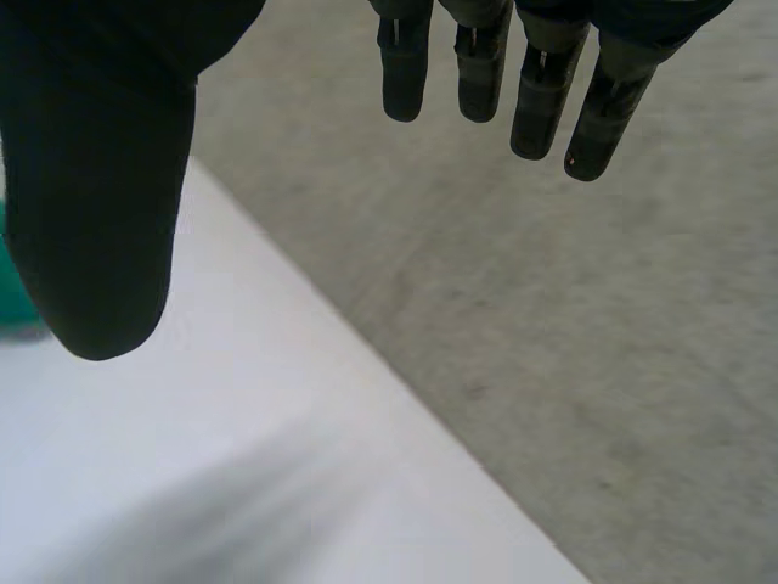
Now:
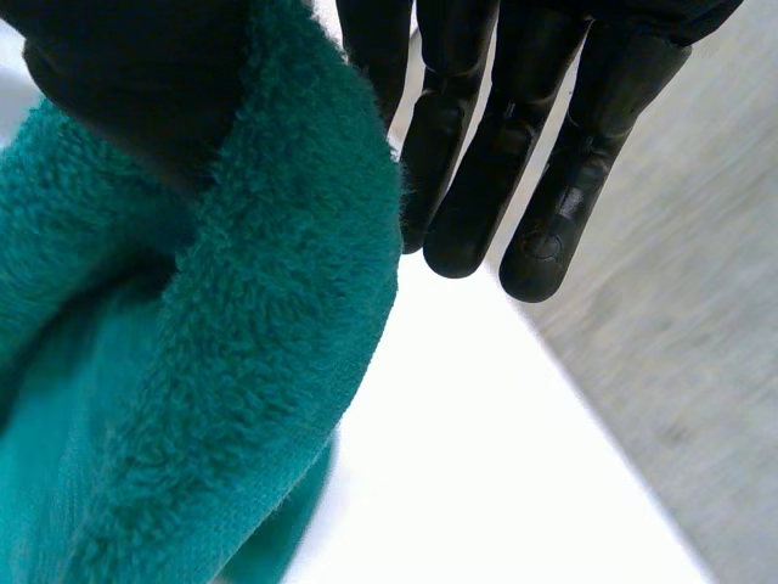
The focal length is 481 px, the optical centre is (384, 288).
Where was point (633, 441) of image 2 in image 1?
[445, 402]
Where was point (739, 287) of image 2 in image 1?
[501, 253]
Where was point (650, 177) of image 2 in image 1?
[421, 167]
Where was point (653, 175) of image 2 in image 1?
[423, 165]
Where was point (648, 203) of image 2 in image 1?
[423, 190]
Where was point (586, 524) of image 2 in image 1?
[411, 487]
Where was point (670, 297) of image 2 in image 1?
[452, 270]
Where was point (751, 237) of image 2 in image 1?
[503, 210]
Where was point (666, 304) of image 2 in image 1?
[451, 277]
